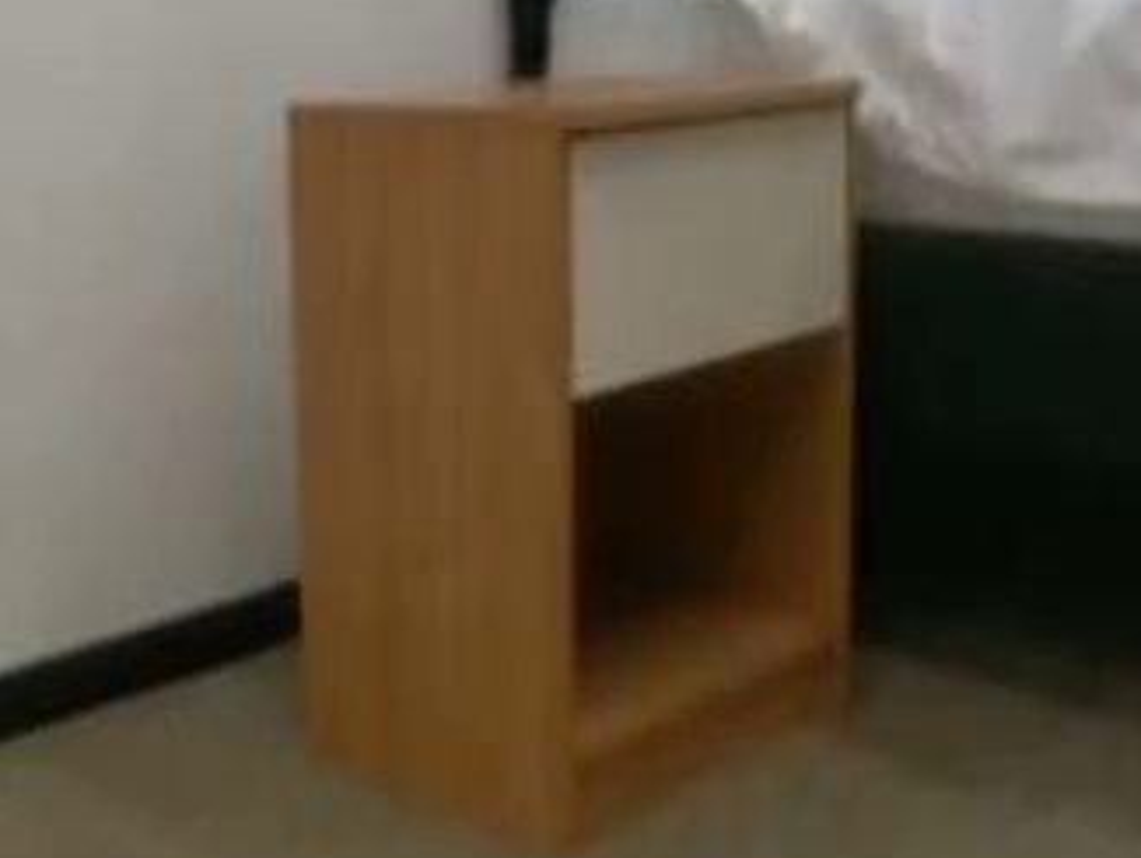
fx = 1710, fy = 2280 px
distance camera the wooden nightstand
No need to be exact. Reply in plain English.
Close to 1.2 m.
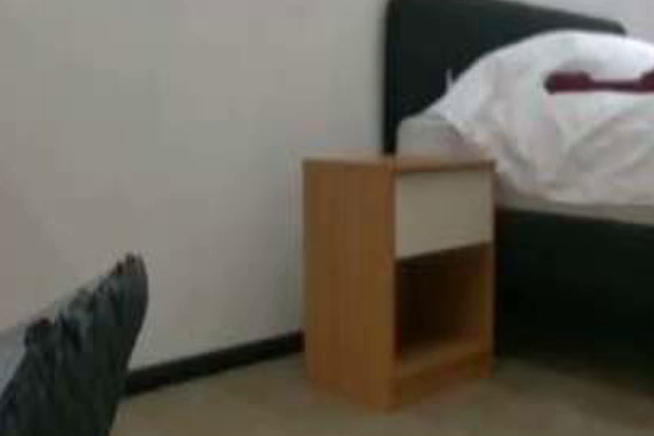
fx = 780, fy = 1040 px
distance camera the wooden nightstand
No need to be exact. Reply in plain English.
Close to 1.8 m.
